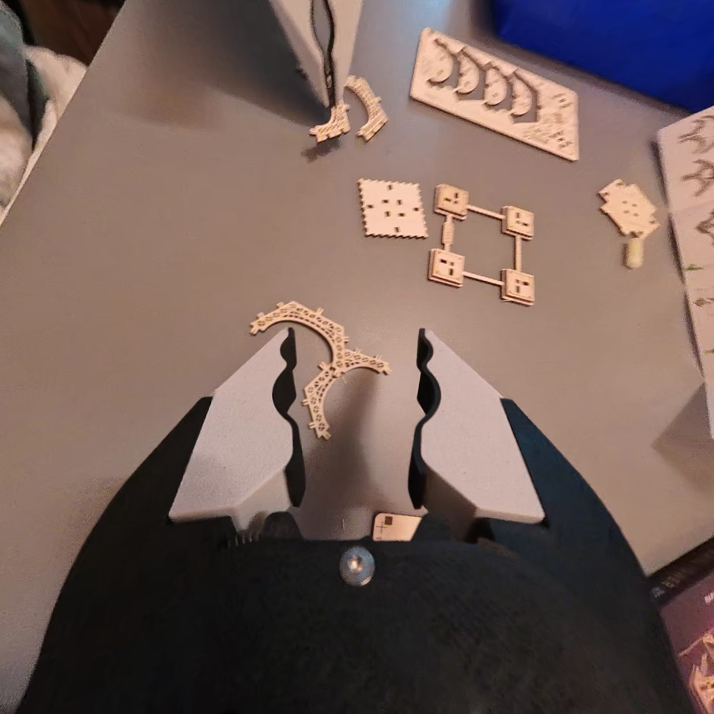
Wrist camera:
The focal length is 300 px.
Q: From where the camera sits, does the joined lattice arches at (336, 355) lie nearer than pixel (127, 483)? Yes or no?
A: no
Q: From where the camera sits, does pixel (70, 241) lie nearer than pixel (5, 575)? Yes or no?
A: no
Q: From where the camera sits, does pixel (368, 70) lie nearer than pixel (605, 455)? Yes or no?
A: no
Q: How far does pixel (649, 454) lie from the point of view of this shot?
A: Maybe 219 mm.
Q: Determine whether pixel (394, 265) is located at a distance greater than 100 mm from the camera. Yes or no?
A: yes
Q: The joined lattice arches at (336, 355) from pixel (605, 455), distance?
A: Looks like 202 mm.
